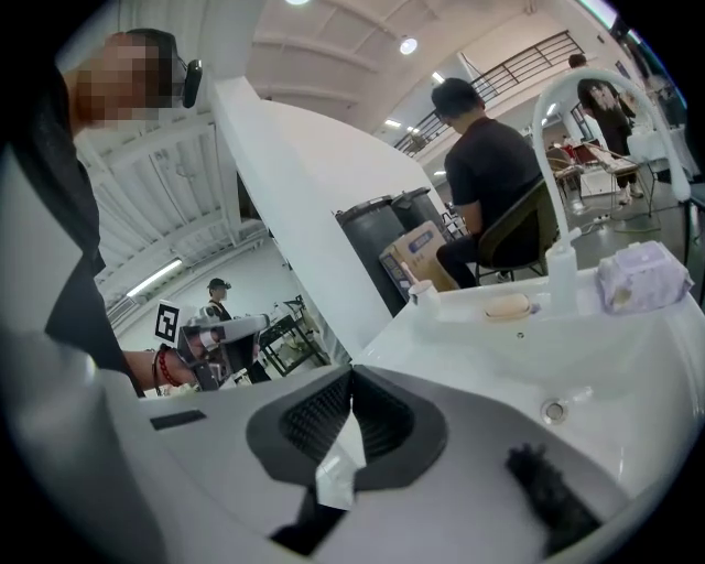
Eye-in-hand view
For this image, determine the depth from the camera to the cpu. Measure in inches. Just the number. Can't see any cpu
